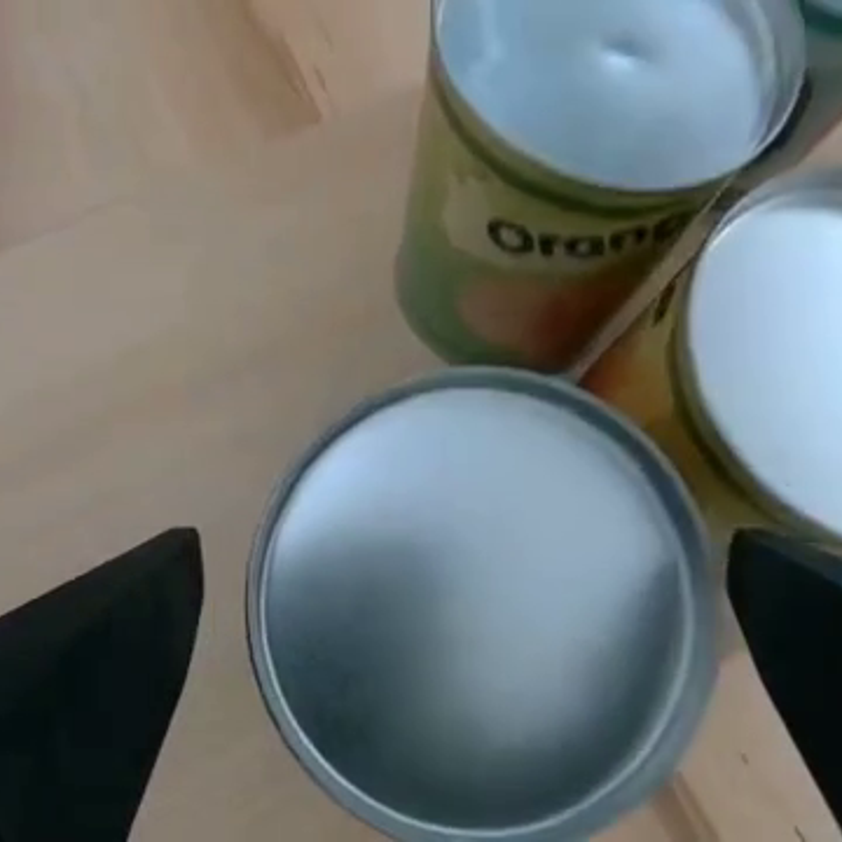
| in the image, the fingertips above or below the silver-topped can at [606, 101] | below |
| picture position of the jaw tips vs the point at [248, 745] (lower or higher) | higher |
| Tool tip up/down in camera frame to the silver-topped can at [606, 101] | up |
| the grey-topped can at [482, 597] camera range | 11 cm |
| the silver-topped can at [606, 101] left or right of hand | right |
